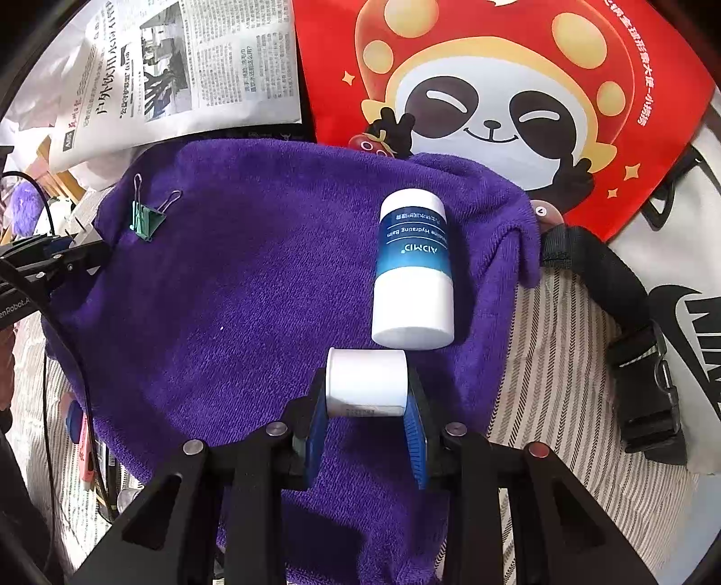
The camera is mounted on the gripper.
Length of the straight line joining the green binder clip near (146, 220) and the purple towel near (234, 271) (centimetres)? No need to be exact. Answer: 11 centimeters
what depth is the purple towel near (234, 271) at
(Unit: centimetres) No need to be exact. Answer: 15 centimeters
